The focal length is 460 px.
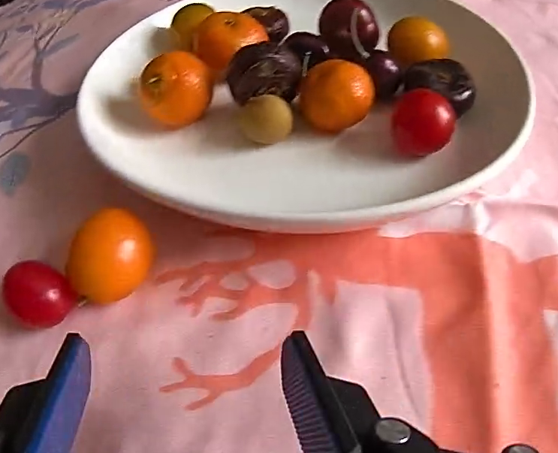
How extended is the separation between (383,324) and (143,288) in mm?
99

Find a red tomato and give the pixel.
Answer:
[36,292]

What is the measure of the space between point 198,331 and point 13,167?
172mm

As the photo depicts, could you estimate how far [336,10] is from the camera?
0.260 metres

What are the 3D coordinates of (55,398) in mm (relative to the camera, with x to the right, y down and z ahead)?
(-45, 36, 83)

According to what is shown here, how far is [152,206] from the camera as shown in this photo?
0.715 feet

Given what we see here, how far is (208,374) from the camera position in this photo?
0.162 m

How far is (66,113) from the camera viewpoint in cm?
28.3

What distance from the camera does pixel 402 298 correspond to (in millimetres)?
176

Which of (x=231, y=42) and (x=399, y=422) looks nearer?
(x=399, y=422)

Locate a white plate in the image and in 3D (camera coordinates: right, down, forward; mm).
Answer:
(488, 157), at (92, -29, 186)

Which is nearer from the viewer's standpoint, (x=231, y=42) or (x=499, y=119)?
(x=499, y=119)

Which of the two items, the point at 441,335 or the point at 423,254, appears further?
the point at 423,254

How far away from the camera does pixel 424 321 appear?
0.169m

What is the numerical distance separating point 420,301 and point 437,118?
0.274ft

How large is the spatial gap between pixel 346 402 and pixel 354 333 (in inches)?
3.05

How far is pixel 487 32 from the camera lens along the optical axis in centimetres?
24.9

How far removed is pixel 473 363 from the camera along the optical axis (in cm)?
15.4

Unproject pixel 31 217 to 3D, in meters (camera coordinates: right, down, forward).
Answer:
(-0.131, -0.005, 0.221)
